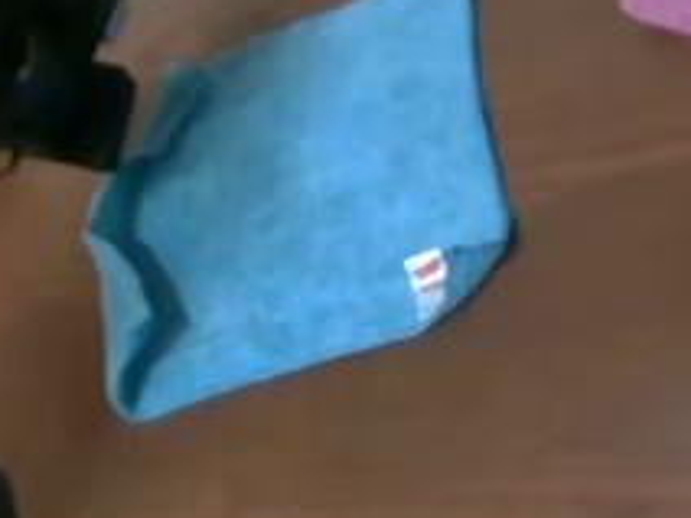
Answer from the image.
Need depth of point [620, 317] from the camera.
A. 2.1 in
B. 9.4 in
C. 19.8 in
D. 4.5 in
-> C
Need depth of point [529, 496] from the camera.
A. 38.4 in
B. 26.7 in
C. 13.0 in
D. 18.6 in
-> D
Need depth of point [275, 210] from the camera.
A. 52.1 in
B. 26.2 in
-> B
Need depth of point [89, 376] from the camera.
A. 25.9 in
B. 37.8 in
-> A
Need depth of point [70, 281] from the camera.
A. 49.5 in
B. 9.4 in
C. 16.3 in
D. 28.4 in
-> D
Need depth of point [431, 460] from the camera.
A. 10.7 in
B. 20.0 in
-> B
